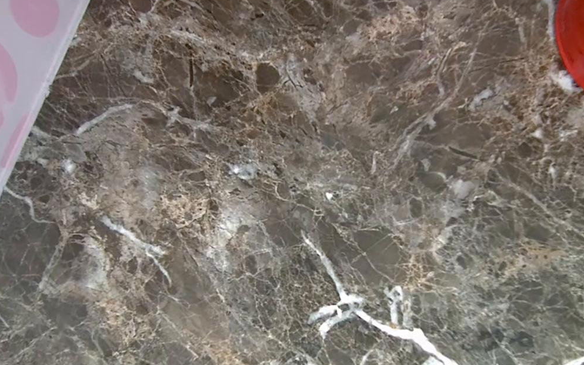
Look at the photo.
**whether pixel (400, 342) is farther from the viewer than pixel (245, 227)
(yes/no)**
no

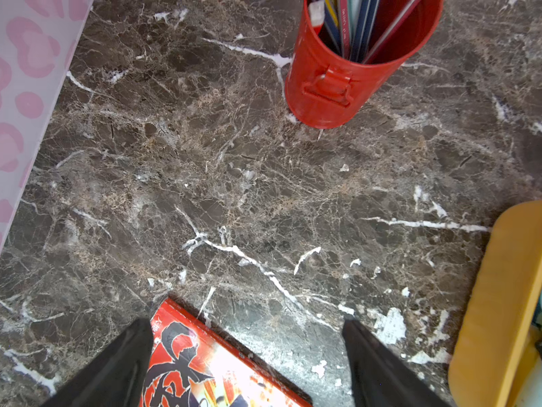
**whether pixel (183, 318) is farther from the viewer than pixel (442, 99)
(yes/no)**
no

